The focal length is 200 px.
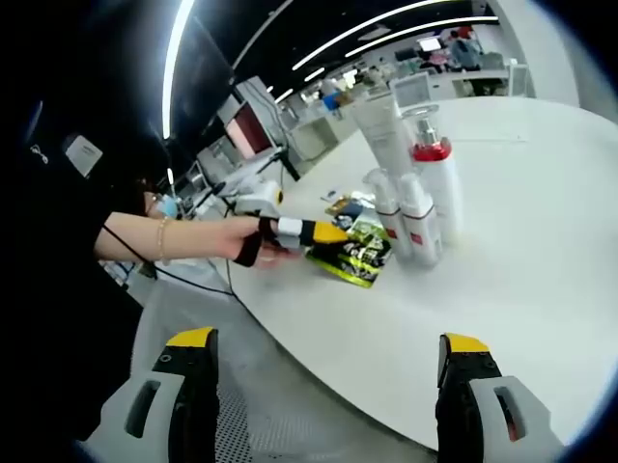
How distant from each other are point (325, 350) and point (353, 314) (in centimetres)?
5.5

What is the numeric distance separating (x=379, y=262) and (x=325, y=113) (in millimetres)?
3261

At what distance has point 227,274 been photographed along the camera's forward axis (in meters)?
0.491

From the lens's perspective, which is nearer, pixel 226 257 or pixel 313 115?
pixel 226 257

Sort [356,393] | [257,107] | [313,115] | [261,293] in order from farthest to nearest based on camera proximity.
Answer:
[313,115] → [257,107] → [261,293] → [356,393]

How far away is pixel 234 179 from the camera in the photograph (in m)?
0.808

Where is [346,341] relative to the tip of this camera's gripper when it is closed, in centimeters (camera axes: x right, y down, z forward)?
(1.7, 6.2, 8.4)

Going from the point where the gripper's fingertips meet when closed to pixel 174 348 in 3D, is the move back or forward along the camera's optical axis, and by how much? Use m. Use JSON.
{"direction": "back", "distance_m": 0.060}

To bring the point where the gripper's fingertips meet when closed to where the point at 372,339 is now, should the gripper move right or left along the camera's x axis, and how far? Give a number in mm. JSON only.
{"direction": "right", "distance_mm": 44}

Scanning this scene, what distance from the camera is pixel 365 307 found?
0.234 metres

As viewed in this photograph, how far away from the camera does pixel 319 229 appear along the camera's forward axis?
293 millimetres

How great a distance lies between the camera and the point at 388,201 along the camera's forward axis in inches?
7.58

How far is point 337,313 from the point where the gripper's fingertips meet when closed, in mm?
127

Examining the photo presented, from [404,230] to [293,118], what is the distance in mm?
4385

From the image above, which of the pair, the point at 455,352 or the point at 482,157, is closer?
the point at 455,352

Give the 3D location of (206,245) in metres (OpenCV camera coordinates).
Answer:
(-0.179, 0.010, 0.281)

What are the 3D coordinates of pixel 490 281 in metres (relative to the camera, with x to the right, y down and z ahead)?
(0.184, 0.046, 0.162)

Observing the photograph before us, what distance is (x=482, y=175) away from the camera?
0.271m

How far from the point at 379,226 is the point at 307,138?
3.828 metres

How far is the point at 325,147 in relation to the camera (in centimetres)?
372.6

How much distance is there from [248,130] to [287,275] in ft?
2.246

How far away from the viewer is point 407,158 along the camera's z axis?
0.614ft

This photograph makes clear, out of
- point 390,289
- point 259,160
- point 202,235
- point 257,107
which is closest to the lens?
point 390,289

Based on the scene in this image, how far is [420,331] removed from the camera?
0.175 meters

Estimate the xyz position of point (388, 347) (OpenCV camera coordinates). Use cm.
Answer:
(7.0, 11.2, 18.1)

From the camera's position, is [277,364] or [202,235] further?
[202,235]

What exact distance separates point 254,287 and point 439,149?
0.382m
